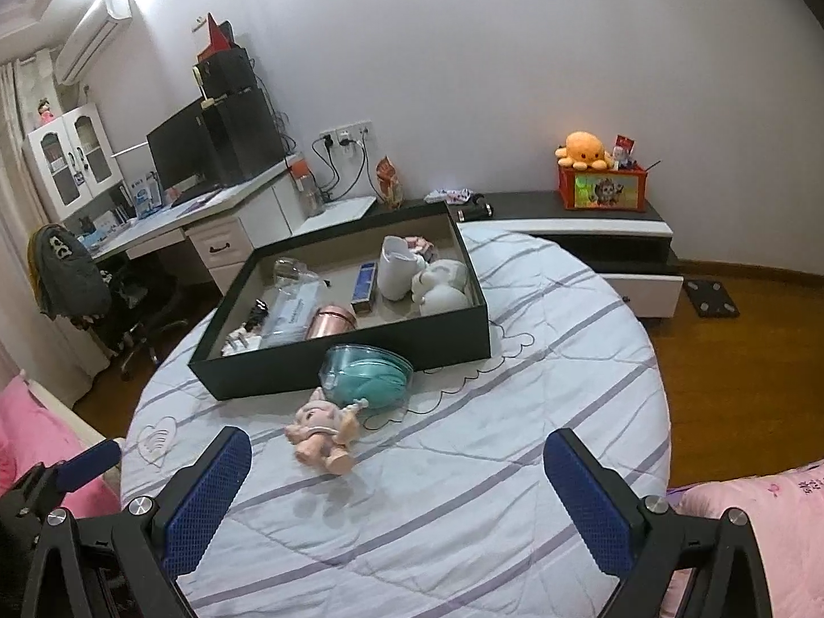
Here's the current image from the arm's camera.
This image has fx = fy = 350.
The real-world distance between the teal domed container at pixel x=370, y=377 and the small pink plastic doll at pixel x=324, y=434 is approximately 54 mm.
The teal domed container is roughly 41 mm across.
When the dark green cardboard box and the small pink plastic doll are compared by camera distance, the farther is the dark green cardboard box.
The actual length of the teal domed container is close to 69 mm.
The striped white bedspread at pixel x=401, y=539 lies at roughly 185 mm from the camera.
